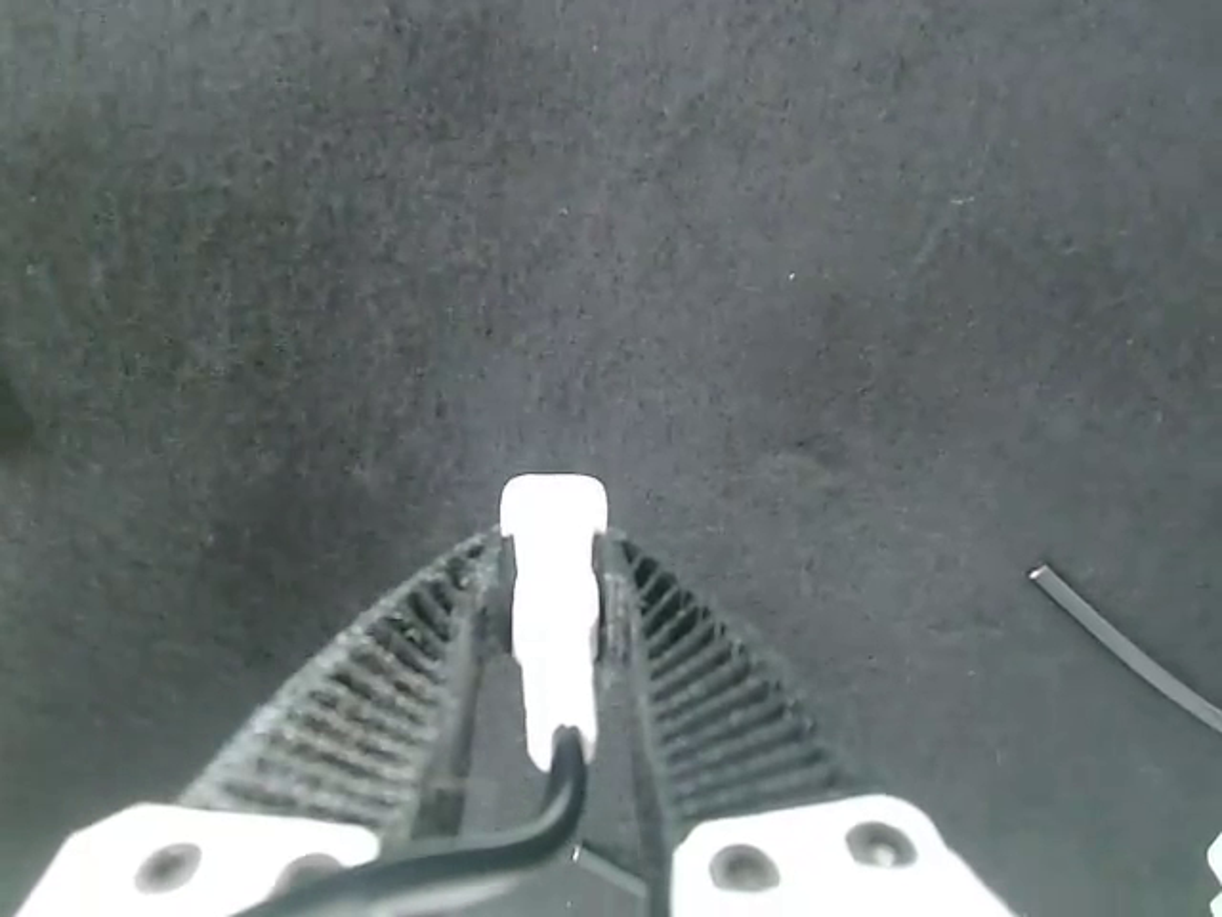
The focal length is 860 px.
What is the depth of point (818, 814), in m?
0.080
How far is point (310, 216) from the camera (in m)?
0.188
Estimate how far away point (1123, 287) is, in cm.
18.7
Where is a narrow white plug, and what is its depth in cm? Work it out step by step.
Pixel: (556, 602)
Endpoints: (554, 474), (554, 730)
Size in the image = 730 - 474 = 256 px
Actual size ≈ 3.9 cm
Depth = focal length × actual size / size in the image = 860 × 3.9 / 256 = 13.1 cm
